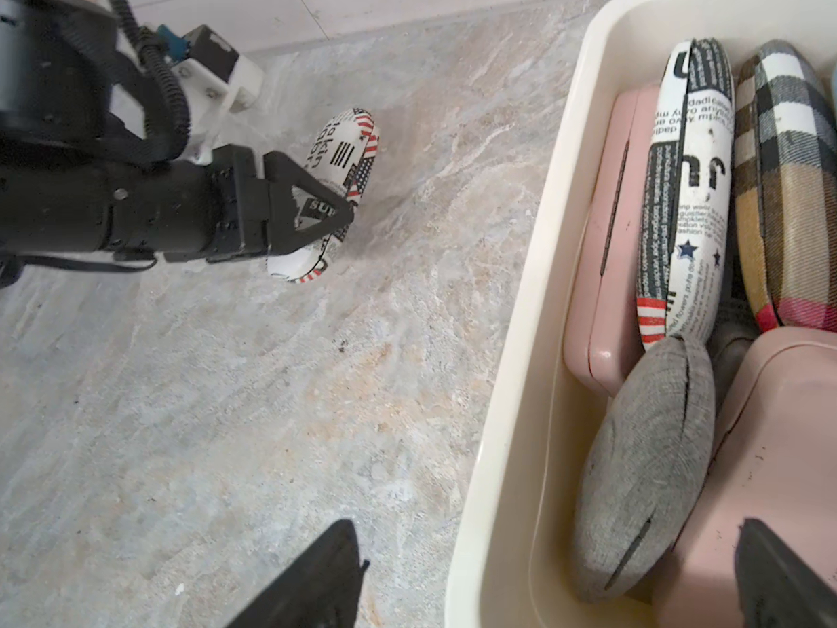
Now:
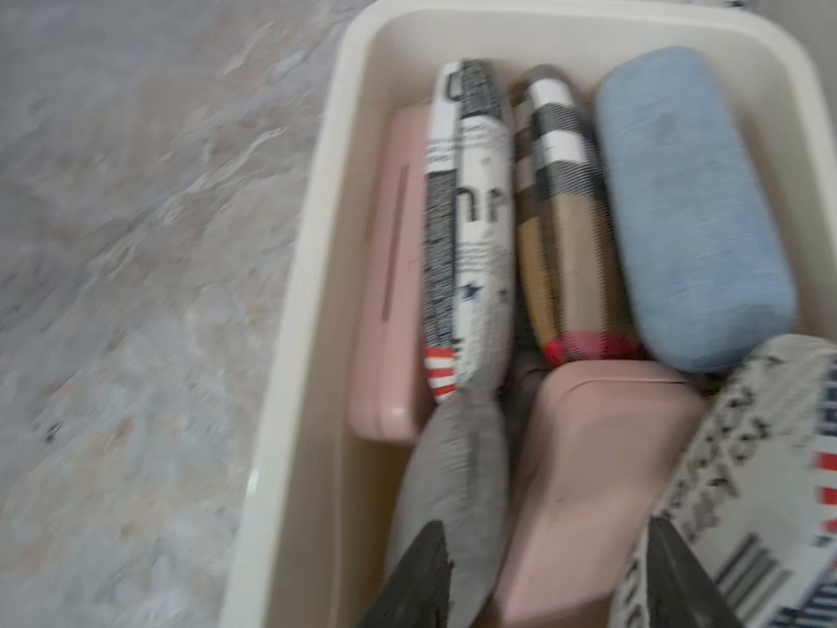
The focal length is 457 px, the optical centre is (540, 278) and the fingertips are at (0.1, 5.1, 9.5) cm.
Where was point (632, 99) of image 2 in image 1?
out of view
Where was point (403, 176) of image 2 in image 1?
[625, 150]
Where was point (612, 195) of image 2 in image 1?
out of view
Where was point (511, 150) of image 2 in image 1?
[732, 124]
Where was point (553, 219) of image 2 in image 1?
[777, 188]
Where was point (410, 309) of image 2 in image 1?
[625, 264]
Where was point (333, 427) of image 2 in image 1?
[551, 370]
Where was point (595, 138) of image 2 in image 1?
[830, 110]
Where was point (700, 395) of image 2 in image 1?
out of view
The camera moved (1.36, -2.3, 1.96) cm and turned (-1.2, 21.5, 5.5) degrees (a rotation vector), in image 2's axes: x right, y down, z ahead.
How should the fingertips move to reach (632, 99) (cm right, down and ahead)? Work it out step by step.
In image 1: out of view, so can't triangulate
Depth ≈ 22.5 cm
Right of the camera ≈ 4.5 cm
Down from the camera ≈ -8.2 cm
From the fingertips = (right, down, depth) - fingertips = (4.5, -8.2, 22.5) - (0.1, 5.1, 9.5) = (4.4, -13.3, 13.0) cm
Is that point where the fingertips would close? no
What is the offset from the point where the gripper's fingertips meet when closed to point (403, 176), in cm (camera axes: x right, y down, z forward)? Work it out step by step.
In image 1: (625, 150)
Lens distortion: small, but non-square pixels can throw off triangulation
Depth ≈ 22.7 cm
Right of the camera ≈ -6.8 cm
Down from the camera ≈ -4.8 cm
From the fingertips = (right, down, depth) - fingertips = (-6.8, -4.8, 22.7) - (0.1, 5.1, 9.5) = (-6.9, -9.9, 13.2) cm
Is that point where the fingertips would close? no
